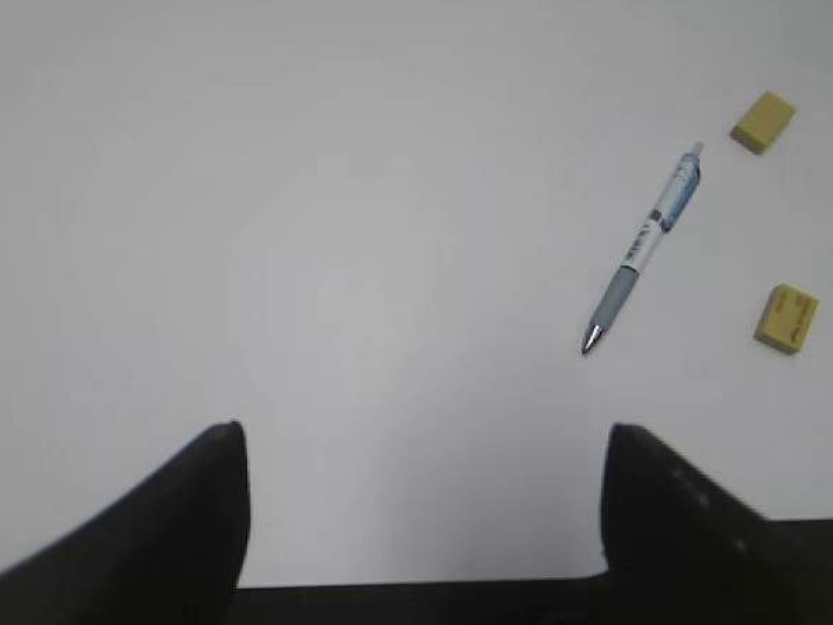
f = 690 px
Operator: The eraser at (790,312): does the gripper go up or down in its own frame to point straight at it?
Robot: down
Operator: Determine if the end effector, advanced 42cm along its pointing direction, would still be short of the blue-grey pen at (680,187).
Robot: No
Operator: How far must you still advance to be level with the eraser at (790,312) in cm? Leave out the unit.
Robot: 24.7
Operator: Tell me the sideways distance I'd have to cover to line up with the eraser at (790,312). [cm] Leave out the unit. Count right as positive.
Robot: 20.3
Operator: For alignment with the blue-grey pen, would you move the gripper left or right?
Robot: right
